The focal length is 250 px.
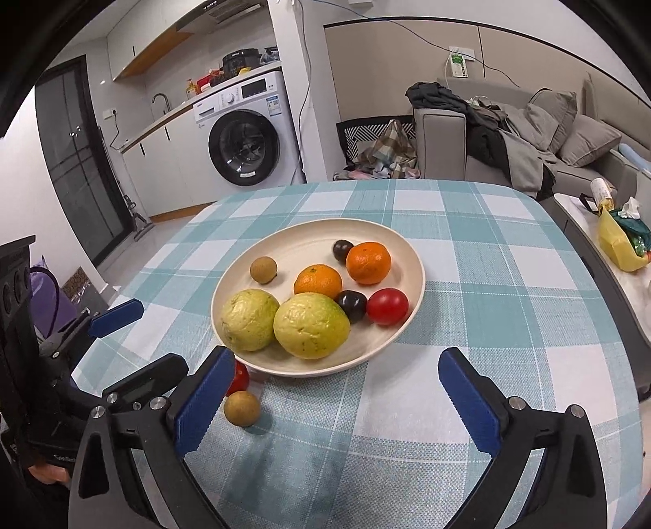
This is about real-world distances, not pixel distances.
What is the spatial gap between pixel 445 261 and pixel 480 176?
109.2 centimetres

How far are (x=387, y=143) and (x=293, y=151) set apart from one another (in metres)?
1.025

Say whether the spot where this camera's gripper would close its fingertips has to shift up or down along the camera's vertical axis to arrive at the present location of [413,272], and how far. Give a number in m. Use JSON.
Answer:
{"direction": "up", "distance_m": 0.045}

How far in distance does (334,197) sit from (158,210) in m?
2.786

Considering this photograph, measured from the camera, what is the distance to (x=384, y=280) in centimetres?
24.0

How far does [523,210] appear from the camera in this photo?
316mm

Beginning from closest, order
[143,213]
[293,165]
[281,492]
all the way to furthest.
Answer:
1. [281,492]
2. [293,165]
3. [143,213]

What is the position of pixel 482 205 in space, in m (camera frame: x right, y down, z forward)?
(0.233, -0.121, 0.338)

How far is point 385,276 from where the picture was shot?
24.4 centimetres

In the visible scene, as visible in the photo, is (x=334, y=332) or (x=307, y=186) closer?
(x=334, y=332)

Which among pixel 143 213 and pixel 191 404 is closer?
pixel 191 404

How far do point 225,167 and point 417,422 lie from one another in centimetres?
182.7

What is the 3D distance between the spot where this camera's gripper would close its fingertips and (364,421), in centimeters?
6.3

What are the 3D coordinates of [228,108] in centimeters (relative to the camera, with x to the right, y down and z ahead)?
(-72.2, -114.1, 124.3)

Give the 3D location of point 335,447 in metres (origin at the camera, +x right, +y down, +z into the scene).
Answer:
(-0.001, 0.108, 0.137)

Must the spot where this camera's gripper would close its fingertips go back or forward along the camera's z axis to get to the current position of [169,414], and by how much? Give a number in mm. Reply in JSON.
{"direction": "back", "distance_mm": 76}

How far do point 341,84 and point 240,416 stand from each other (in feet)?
8.281

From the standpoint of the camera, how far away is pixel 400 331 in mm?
164

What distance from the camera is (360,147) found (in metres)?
2.104

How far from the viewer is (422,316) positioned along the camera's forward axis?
0.206 meters

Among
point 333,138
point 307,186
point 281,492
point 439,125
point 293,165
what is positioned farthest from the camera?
point 333,138

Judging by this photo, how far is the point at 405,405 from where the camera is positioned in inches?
5.96

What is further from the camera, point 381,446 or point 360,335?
point 360,335

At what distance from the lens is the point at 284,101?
1.219m

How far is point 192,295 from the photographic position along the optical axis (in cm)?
28.2

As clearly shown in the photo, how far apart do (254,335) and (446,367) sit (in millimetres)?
134

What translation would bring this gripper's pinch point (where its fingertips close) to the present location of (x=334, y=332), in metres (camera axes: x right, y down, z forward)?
(-0.003, -0.002, 0.035)
